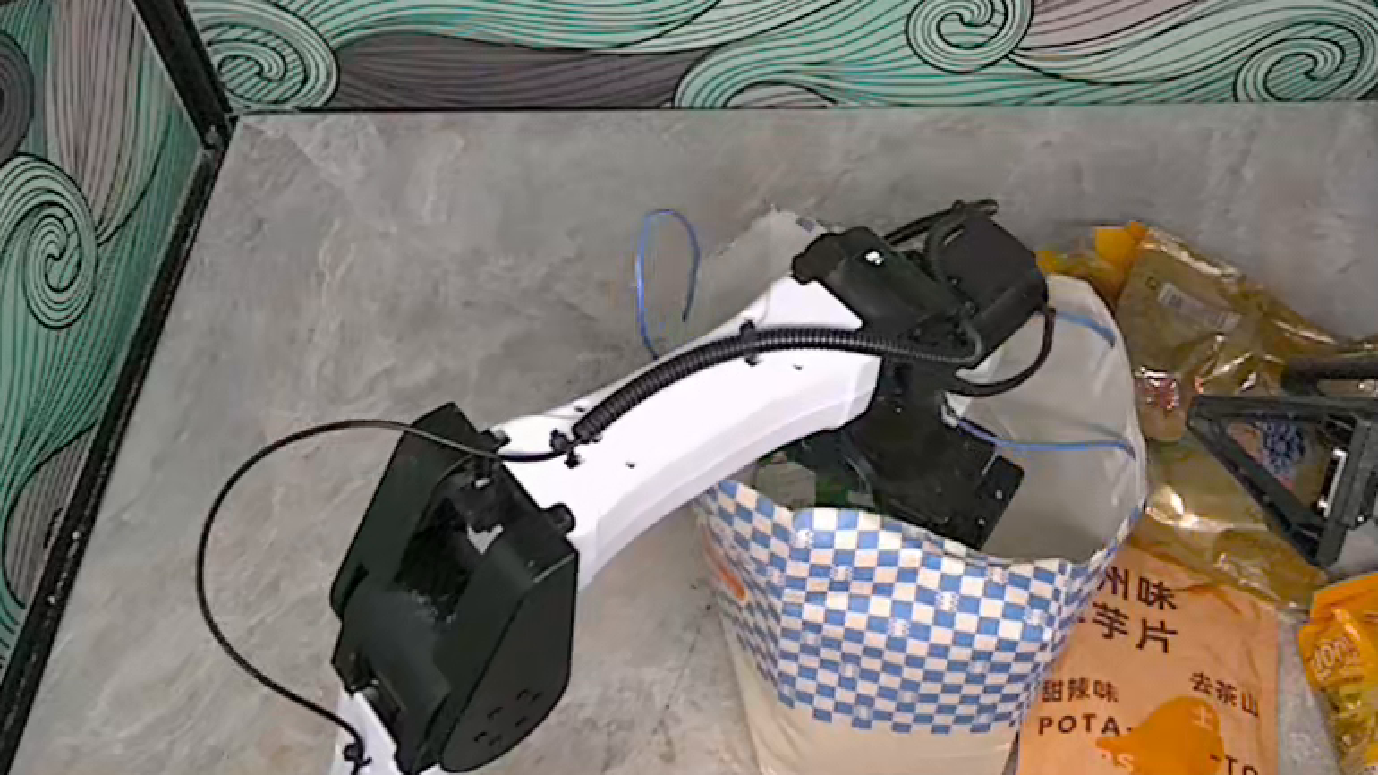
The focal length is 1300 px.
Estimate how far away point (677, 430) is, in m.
0.551
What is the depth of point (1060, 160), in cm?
122.9
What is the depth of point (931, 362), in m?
0.630
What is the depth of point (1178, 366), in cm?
95.3
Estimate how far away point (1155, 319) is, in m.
0.988
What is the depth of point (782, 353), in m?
0.582
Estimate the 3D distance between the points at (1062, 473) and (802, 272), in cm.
31.7
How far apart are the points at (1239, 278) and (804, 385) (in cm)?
55.6
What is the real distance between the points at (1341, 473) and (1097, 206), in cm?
70.8
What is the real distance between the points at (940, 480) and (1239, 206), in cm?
55.8
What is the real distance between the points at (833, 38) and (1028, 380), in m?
0.561
